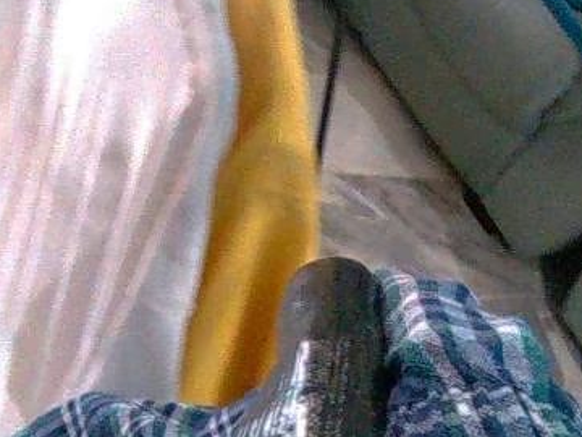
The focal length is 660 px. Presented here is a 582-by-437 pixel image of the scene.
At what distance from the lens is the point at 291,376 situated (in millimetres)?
71

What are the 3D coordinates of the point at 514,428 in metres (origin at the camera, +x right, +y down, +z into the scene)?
(0.022, 0.021, 0.062)

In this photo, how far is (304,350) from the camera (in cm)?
7.4

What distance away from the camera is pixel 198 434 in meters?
0.11

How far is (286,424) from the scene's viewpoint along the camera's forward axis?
0.07 m

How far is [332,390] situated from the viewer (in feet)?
0.22

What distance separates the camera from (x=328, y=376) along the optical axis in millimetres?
70

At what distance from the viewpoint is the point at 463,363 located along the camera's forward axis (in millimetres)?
69

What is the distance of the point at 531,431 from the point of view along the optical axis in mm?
62

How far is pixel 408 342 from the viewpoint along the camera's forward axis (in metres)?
0.07
